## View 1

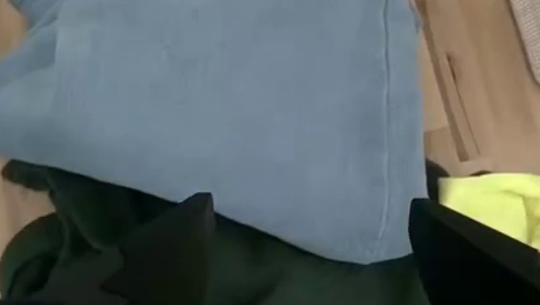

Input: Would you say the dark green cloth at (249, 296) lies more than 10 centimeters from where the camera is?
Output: yes
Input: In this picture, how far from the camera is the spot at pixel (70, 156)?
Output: 20.0 centimeters
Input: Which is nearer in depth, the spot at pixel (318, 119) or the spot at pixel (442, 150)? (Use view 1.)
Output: the spot at pixel (318, 119)
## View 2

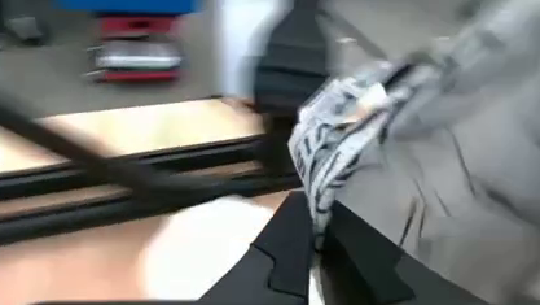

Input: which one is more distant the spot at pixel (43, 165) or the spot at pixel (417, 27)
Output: the spot at pixel (417, 27)
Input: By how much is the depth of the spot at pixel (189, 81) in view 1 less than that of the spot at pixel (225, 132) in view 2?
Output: 33.4 centimeters
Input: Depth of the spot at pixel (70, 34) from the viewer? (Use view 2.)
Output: 214.1 centimeters
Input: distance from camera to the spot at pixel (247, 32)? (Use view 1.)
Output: 20.0 centimeters
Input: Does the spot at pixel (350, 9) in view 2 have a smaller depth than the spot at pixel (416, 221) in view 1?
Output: no
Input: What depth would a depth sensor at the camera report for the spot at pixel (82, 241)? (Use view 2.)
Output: 37.7 centimeters
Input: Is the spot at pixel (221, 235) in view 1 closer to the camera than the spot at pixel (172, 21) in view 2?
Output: yes
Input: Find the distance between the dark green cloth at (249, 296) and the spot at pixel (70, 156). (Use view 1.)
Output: 10.9 centimeters
